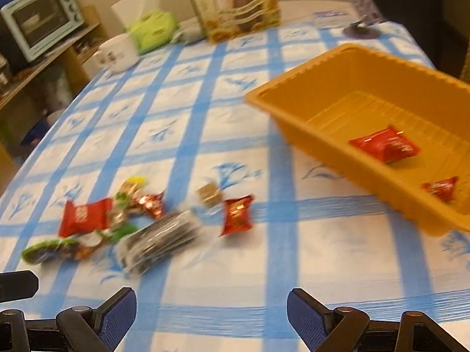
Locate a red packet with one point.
(x=83, y=215)
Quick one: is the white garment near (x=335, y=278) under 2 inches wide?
not in view
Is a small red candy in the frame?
yes
